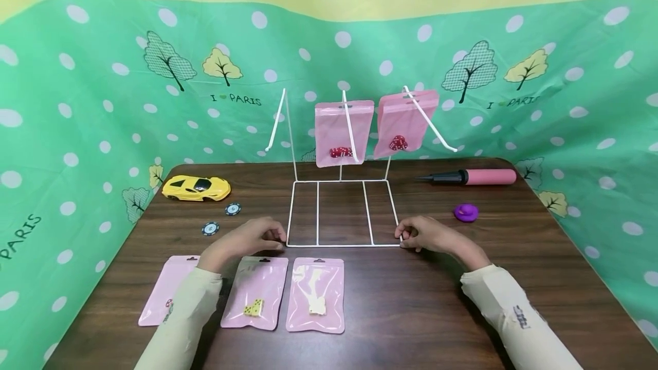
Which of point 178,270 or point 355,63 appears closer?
point 355,63

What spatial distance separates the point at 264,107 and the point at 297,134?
0.352 feet

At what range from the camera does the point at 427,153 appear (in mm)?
684

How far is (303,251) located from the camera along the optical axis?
52.4 cm

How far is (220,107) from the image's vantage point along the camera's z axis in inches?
22.09

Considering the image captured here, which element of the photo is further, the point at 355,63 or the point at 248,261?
the point at 248,261

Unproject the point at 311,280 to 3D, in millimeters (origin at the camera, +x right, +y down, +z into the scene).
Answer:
(-18, 205, 468)

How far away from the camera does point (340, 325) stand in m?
0.42

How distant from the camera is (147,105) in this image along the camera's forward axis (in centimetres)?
56.5

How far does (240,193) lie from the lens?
2.135ft

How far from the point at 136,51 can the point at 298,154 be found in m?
0.41

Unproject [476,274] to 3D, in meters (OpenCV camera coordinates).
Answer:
(0.245, 0.155, 0.376)

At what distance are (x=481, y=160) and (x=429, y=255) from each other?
0.40 metres

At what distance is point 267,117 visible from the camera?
57.8cm

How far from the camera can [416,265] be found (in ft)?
1.62

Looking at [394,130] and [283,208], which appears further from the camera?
[283,208]

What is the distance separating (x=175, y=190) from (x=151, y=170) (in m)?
0.10

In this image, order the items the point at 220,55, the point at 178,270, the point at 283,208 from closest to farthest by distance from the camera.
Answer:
the point at 220,55
the point at 178,270
the point at 283,208

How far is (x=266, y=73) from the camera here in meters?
0.48

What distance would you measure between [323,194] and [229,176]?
29.0 cm

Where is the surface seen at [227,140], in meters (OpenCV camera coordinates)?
(-0.255, -0.139, 0.658)

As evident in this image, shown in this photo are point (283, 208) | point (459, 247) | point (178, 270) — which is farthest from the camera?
point (283, 208)

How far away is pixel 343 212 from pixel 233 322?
0.33 m
